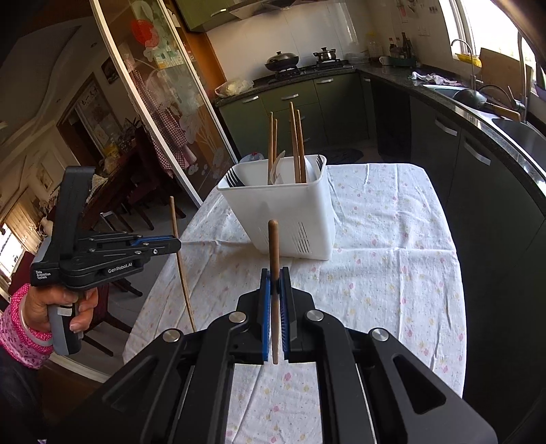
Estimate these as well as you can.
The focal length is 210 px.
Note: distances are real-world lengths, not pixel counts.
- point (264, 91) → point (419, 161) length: 1341 millimeters
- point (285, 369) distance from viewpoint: 232 millimeters
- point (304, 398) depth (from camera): 196 millimeters
